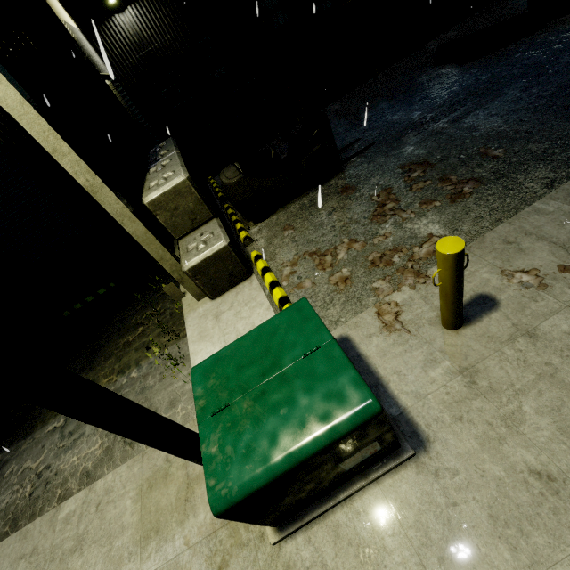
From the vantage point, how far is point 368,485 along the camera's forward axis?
254 centimetres

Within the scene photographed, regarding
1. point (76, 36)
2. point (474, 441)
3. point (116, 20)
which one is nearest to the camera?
point (474, 441)

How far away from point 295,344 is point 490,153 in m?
5.12

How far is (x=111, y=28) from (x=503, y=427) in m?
17.1

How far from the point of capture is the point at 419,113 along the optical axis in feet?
22.9

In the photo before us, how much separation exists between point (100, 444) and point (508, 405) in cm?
586

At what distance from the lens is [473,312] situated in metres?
3.16

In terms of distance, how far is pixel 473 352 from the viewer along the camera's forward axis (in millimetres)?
2902

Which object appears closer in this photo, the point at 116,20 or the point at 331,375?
the point at 331,375

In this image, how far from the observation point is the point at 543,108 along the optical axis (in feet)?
17.0

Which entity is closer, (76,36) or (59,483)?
(59,483)

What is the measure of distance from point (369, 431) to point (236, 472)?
3.23ft

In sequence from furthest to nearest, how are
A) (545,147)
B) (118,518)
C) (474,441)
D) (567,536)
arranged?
(545,147)
(118,518)
(474,441)
(567,536)

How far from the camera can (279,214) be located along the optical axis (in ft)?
21.6

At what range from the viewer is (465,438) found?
2.48 m

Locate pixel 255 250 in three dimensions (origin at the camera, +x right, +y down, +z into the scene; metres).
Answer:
(-0.60, -0.69, 5.72)

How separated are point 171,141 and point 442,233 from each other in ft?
22.9

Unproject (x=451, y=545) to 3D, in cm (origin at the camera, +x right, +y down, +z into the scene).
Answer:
(123, 193, 212)

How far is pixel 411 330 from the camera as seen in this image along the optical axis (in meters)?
3.31

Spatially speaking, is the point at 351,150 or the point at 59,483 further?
the point at 351,150

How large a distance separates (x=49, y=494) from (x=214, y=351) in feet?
11.4

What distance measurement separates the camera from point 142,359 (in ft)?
19.8

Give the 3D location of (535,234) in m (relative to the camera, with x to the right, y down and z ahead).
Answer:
(3.05, -0.61, 3.46)
